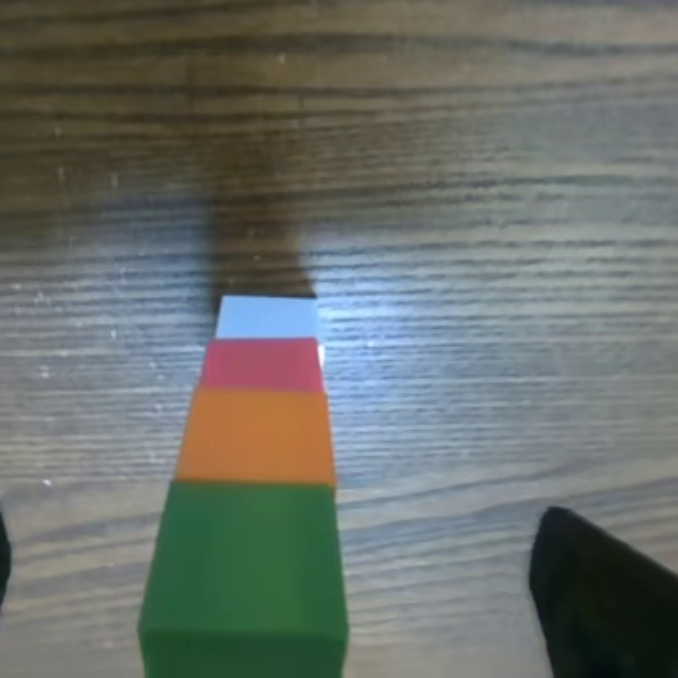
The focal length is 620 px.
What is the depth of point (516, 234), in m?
0.16
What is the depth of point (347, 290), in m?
0.16
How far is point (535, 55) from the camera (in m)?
0.14
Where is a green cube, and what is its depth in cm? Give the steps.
Pixel: (243, 605)
Endpoints: (149, 580), (341, 580)
Apparent size = 341 - 149 = 192 px
Actual size: about 2.5 cm
Depth = focal length * actual size / apparent size = 620 * 2.5 / 192 = 8.1 cm
